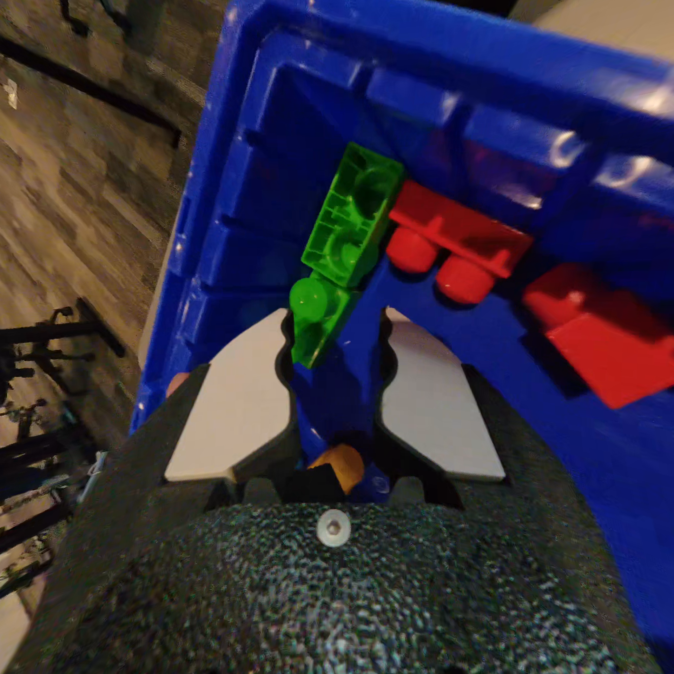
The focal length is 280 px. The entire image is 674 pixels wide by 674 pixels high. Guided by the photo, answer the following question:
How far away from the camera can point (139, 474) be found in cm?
6.1

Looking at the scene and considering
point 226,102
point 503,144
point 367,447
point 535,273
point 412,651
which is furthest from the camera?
point 367,447

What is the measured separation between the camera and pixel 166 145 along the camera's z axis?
1.304 m

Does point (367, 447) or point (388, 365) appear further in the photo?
point (367, 447)

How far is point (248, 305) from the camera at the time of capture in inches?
6.07

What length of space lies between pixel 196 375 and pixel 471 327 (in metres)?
0.143

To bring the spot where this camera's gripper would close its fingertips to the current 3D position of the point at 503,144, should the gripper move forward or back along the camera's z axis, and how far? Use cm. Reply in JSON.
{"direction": "back", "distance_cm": 7.1}

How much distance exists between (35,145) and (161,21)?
1.424 metres

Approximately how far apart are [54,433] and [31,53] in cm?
240.3

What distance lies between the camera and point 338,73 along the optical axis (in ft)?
0.283

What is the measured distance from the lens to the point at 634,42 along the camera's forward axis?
11.9 centimetres

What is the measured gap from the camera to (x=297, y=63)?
3.58 inches

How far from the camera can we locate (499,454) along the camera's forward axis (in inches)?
2.57

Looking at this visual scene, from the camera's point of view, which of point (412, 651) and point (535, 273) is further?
point (535, 273)

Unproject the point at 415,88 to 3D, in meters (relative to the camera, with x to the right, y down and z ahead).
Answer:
(0.021, -0.068, 0.078)

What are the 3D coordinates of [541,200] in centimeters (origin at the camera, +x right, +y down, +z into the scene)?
(6.4, -4.3, 8.8)

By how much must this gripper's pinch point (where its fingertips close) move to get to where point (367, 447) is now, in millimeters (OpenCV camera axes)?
(23, 92, 64)

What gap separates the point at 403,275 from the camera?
0.573ft

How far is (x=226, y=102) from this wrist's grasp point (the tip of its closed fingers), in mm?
91

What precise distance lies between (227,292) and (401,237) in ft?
0.300

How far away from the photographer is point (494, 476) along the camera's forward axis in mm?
61

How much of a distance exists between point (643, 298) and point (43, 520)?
4160 millimetres

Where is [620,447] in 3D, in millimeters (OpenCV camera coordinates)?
(140, 55, 140)

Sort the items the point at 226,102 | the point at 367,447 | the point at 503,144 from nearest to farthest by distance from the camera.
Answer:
the point at 503,144
the point at 226,102
the point at 367,447

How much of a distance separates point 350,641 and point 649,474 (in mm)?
181

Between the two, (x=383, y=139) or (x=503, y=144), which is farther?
(x=383, y=139)

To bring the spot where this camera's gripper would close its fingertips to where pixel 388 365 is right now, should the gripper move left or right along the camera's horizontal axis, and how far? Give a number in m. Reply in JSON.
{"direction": "right", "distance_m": 0.019}
